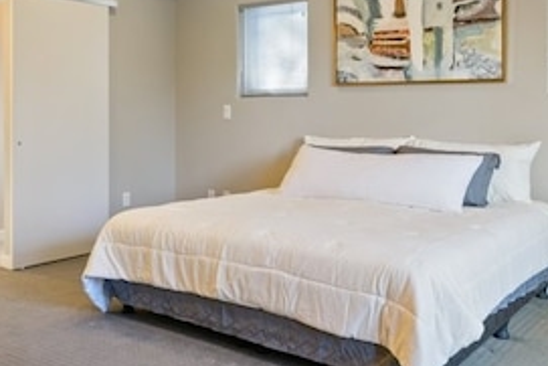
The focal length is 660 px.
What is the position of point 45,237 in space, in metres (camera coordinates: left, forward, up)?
(1.72, 4.90, -0.40)

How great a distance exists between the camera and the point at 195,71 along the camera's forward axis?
5.75 metres

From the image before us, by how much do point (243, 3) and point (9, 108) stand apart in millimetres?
2053

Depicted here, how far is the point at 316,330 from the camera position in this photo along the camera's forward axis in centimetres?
282

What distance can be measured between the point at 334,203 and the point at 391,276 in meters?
1.38

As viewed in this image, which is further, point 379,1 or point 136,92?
point 136,92

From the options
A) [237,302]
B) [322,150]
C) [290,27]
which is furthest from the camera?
[290,27]

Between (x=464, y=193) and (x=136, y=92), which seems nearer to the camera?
(x=464, y=193)

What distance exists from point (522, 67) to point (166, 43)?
3.03 meters

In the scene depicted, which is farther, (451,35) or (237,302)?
(451,35)

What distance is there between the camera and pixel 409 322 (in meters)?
2.47

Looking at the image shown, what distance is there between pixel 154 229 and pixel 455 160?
1.77 metres

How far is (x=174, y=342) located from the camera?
10.7 ft

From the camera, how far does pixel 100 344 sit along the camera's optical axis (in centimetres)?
321

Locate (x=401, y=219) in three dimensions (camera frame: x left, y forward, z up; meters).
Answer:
(-0.63, 3.39, -0.17)

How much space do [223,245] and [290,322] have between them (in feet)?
1.52

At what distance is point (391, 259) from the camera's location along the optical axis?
2607 mm

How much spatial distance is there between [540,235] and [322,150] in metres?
1.46

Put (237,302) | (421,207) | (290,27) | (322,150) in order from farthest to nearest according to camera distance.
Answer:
(290,27)
(322,150)
(421,207)
(237,302)

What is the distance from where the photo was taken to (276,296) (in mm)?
2874

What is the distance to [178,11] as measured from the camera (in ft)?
19.1

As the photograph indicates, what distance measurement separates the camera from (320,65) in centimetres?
503

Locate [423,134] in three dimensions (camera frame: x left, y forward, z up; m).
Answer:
(-1.01, 4.57, 0.34)
